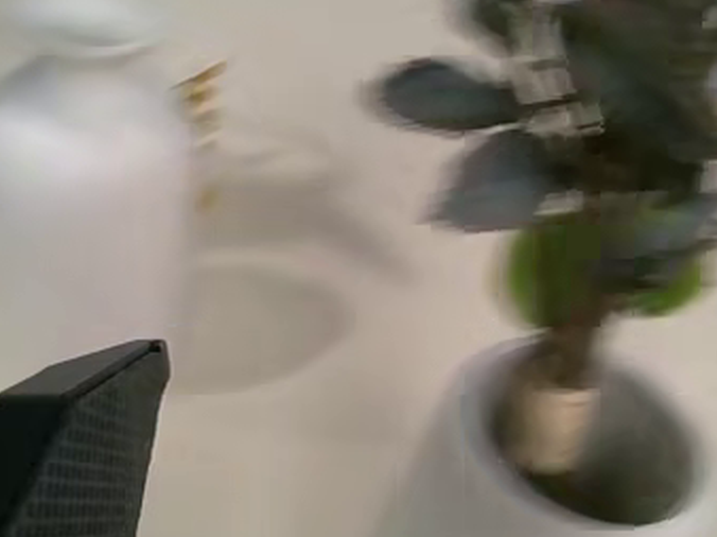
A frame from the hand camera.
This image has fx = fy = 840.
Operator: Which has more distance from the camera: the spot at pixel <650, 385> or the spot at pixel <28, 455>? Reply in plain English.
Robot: From the camera's viewpoint, the farther of the spot at pixel <28, 455> and the spot at pixel <650, 385> is the spot at pixel <650, 385>.
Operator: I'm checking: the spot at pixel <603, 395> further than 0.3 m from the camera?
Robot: Nope
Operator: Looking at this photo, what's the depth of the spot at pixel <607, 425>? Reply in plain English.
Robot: Looking through the camera, the spot at pixel <607, 425> is about 0.191 m away.
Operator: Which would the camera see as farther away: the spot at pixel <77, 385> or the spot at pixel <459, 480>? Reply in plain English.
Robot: Of the two, the spot at pixel <77, 385> and the spot at pixel <459, 480>, the farther is the spot at pixel <459, 480>.
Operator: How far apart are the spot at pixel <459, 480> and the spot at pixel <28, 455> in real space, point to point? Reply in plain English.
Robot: In the real scene, the spot at pixel <459, 480> and the spot at pixel <28, 455> are separated by 0.121 m, point to point.
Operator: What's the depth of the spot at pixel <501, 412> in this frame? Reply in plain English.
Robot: Seen from the camera, the spot at pixel <501, 412> lies at a depth of 0.187 m.
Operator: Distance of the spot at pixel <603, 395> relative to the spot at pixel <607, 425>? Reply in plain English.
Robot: As the crow flies, the spot at pixel <607, 425> to the spot at pixel <603, 395> is 0.007 m.
